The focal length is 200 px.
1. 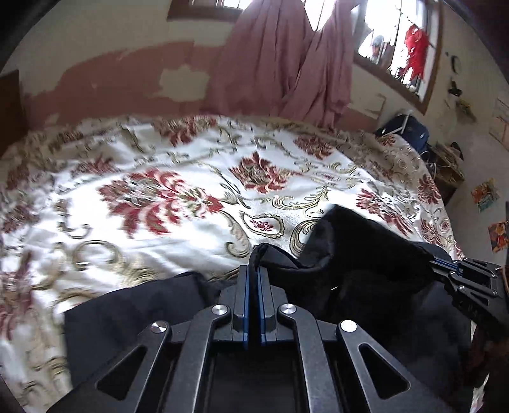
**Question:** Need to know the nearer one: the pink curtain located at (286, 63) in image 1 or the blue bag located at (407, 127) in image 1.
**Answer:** The pink curtain.

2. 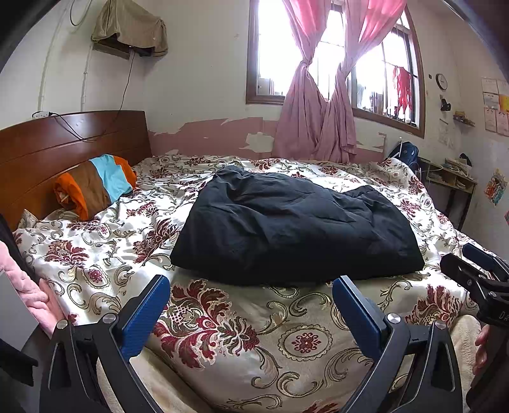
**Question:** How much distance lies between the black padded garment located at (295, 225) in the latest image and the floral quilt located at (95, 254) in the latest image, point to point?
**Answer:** Estimated: 53.5 centimeters.

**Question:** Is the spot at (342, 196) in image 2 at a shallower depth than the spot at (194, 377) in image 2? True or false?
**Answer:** false

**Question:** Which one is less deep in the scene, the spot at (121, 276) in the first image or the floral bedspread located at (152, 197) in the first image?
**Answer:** The spot at (121, 276) in the first image is nearer.

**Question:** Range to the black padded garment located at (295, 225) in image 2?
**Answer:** Roughly 33.2 centimeters from the viewpoint.

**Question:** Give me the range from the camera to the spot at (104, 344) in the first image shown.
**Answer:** 8.9 centimeters, roughly.

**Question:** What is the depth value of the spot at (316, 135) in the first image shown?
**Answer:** 70.9 centimeters from the camera.

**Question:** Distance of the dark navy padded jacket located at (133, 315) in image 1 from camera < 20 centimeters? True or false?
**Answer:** true

